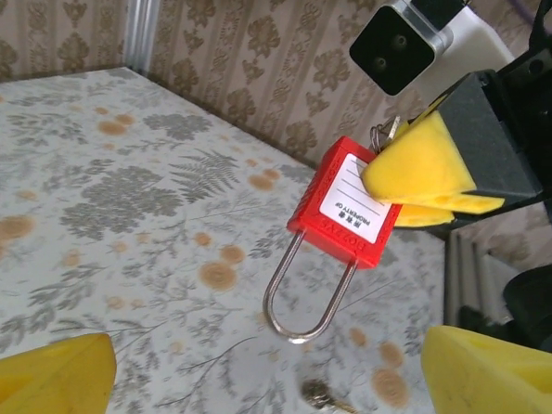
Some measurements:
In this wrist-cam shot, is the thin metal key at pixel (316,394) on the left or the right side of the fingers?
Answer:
right
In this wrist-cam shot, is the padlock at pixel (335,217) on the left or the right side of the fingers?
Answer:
right
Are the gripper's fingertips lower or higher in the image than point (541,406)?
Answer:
higher
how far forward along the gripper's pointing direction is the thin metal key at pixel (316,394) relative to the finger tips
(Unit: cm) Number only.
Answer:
14.2
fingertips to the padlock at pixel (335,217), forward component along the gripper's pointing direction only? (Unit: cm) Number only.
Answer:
6.1
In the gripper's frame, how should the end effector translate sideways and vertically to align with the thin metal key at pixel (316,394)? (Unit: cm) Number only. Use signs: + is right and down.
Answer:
(4.6, 20.1)
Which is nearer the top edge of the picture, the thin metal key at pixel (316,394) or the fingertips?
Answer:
the fingertips
